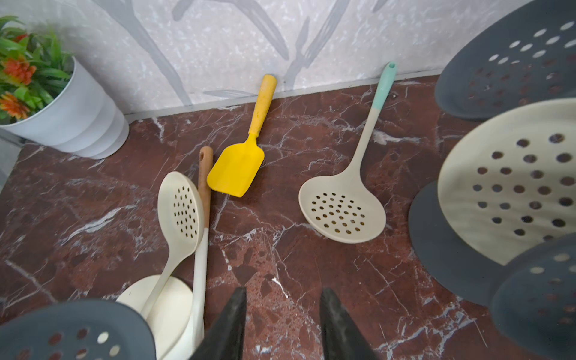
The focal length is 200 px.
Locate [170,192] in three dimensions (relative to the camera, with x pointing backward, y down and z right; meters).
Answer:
(-0.287, 0.015, -0.156)

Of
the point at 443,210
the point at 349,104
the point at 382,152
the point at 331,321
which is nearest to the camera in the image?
the point at 331,321

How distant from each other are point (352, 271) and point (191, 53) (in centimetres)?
38.2

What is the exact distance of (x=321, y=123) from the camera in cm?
33.1

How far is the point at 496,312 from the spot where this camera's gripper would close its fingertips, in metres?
0.131

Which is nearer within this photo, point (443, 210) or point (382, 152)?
point (443, 210)

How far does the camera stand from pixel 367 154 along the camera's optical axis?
300mm

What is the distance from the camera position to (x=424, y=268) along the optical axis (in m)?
0.236

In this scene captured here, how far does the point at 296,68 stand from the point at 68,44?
0.348 meters

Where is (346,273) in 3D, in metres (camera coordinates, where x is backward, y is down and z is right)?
(-0.246, 0.104, 0.079)

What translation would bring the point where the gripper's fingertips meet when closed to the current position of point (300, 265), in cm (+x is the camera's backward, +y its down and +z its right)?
(-16.1, 4.9, 2.4)

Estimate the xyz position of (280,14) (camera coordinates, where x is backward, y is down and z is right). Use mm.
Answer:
(-285, -219, 0)

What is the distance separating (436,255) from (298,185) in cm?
18.3

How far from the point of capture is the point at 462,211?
0.158m

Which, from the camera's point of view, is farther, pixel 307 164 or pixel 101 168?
pixel 101 168

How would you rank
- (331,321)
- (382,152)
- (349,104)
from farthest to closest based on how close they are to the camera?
1. (349,104)
2. (382,152)
3. (331,321)

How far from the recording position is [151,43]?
30.8cm

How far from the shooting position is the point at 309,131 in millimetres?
329

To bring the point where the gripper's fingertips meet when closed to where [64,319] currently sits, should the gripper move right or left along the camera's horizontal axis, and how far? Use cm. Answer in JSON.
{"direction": "left", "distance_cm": 13.8}

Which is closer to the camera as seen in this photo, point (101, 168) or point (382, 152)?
point (382, 152)

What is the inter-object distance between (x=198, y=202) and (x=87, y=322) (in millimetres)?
127

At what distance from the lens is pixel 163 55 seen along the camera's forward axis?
1.065 ft

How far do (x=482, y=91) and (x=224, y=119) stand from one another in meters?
0.332

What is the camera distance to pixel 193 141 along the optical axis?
0.353m

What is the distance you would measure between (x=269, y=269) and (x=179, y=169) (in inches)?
8.28

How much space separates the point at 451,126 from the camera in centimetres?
29.9

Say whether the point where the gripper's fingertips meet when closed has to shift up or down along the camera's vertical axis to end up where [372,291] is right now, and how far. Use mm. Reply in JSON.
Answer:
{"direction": "down", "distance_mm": 69}
